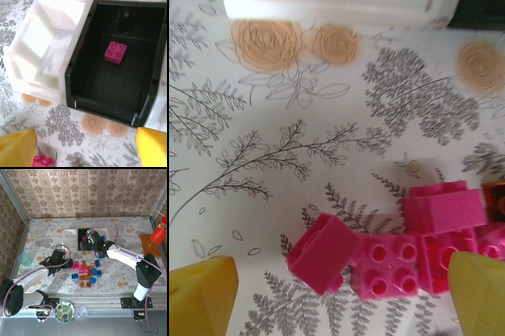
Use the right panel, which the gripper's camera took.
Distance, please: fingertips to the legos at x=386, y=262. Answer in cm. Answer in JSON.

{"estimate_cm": 5.3}

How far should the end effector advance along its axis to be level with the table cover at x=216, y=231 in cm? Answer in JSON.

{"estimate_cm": 4.3}

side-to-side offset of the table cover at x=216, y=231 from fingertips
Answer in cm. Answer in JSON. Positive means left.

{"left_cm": 6.5}

